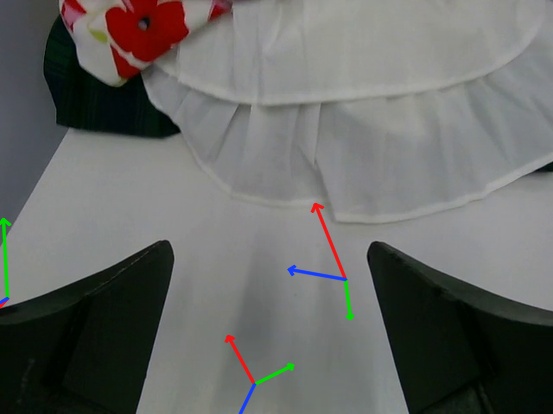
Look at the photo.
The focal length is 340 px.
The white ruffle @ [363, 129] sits 12.1 cm from the gripper's fingertips.
